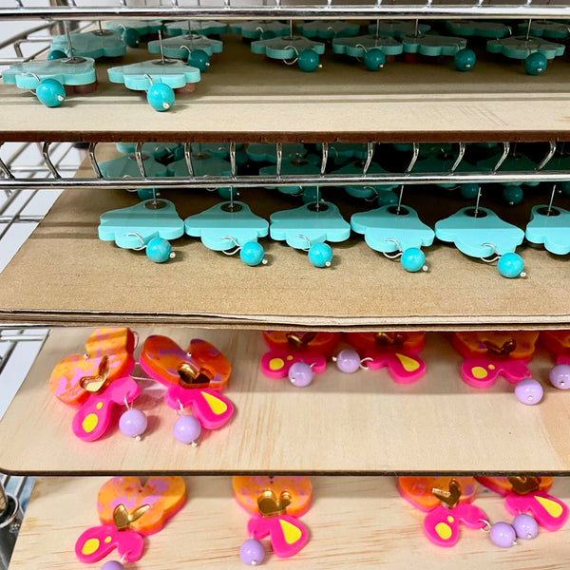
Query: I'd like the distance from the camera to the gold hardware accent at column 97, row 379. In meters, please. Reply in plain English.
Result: The range from the camera to the gold hardware accent at column 97, row 379 is 0.365 m.
